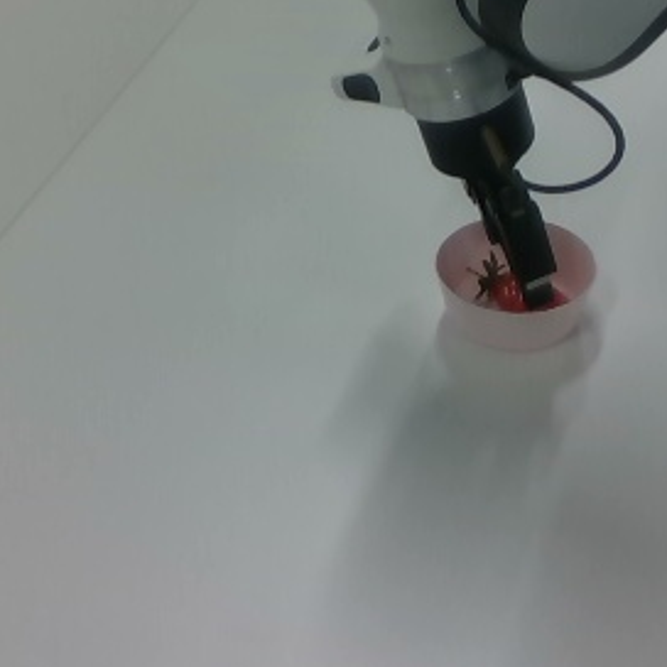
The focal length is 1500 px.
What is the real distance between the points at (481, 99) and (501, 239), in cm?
11.9
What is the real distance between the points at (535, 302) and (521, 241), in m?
0.068
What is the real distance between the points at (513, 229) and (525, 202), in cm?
4.8
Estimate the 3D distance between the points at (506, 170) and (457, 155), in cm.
3.5
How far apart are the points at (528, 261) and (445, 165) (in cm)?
9.0
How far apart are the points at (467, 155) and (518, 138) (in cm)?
3.6
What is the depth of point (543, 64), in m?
0.834
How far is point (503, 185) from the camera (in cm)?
100.1
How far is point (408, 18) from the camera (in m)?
0.922
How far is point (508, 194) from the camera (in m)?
1.004
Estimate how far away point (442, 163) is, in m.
1.004
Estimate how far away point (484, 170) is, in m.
0.993
